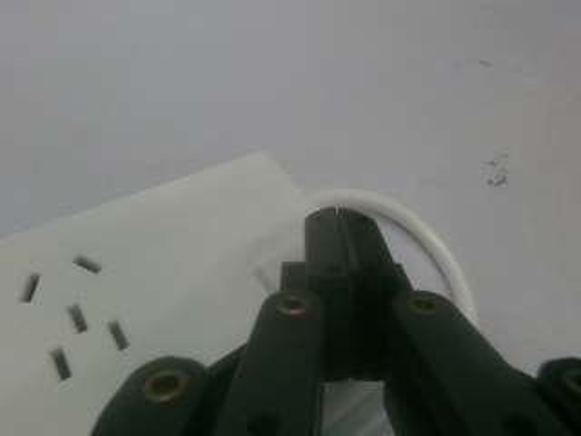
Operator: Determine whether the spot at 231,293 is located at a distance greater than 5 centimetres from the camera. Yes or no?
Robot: Yes.
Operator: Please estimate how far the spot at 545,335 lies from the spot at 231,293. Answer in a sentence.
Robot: A string stretched from the spot at 545,335 to the spot at 231,293 would measure 11.3 centimetres.
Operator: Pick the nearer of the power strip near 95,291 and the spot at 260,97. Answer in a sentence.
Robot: From the camera's viewpoint, the closer of the power strip near 95,291 and the spot at 260,97 is the power strip near 95,291.
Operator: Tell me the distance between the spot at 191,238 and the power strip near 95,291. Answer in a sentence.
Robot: Measured in 3D, the distance from the spot at 191,238 to the power strip near 95,291 is 2.9 centimetres.
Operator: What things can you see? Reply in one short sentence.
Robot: I can see a white power strip, a white cord, a pale surface with a few dark marks, and my black gripper.
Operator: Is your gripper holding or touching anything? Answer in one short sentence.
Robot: My gripper's fingers are closed together over the white power strip, and I can't see anything held between them.
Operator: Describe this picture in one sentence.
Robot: A black gripper with closed fingers is seen over a white power strip with a curved white cord, lying on a pale surface with a few dark marks.
